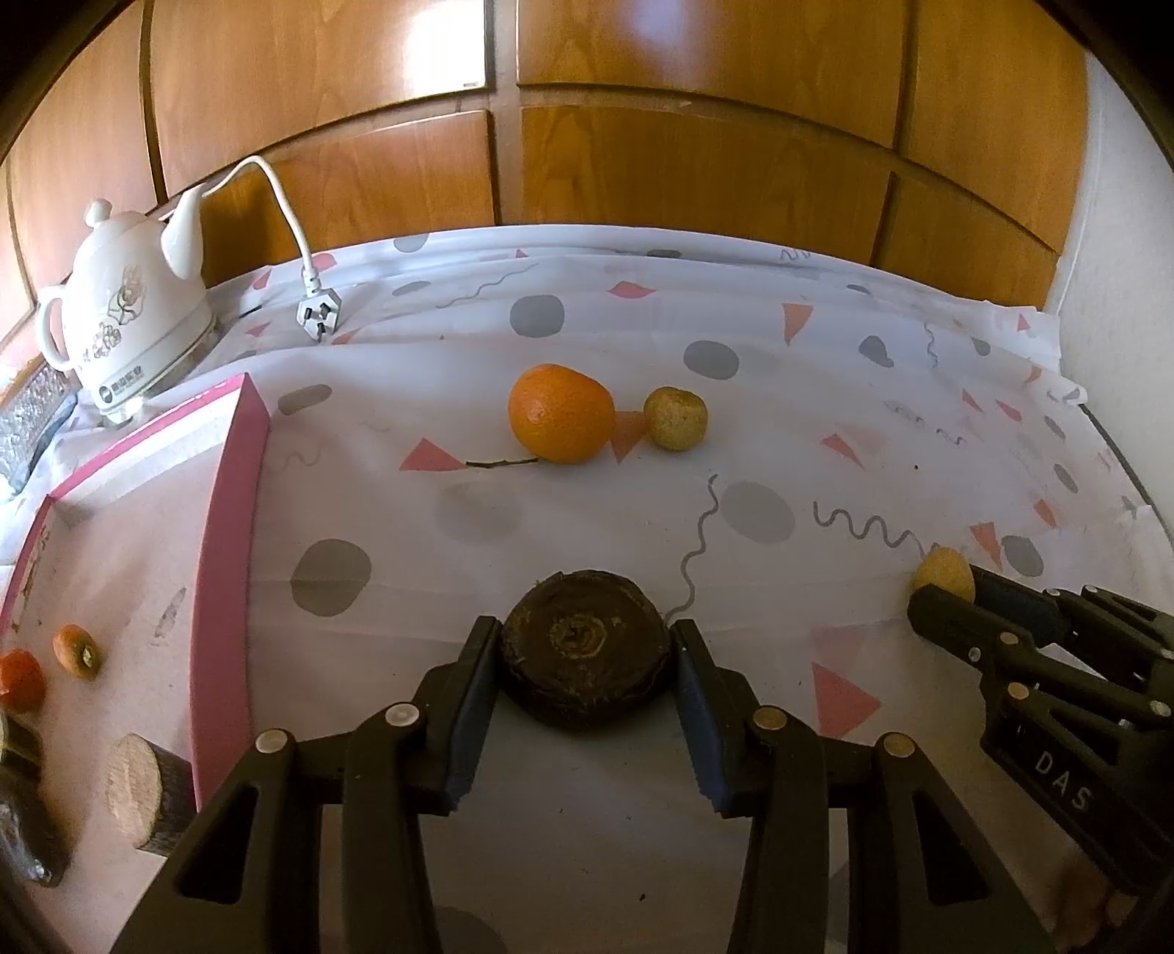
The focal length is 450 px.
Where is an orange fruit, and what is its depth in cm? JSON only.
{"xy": [560, 412], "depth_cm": 15.3}
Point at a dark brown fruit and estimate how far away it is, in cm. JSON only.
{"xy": [585, 641], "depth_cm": 10.2}
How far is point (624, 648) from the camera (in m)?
0.10
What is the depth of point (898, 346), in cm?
25.3
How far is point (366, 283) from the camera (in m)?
0.31
